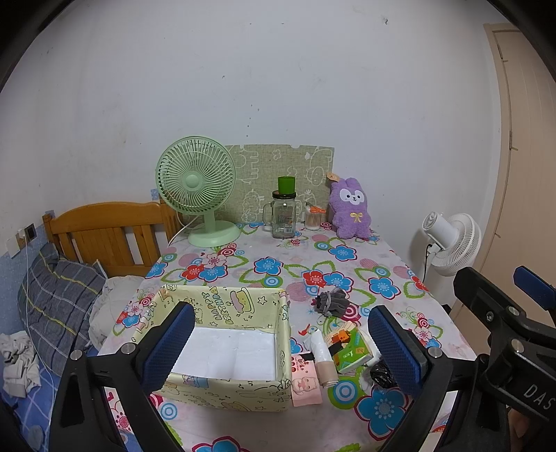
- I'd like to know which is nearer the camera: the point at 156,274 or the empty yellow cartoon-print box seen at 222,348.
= empty yellow cartoon-print box seen at 222,348
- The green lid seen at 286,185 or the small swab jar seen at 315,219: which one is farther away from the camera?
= small swab jar
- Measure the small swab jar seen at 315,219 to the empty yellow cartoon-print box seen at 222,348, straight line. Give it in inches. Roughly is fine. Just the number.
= 21
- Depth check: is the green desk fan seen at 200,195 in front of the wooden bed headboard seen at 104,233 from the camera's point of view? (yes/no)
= yes
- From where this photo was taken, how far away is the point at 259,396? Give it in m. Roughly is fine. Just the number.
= 0.18
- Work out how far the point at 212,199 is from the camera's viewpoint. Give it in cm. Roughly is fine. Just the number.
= 54
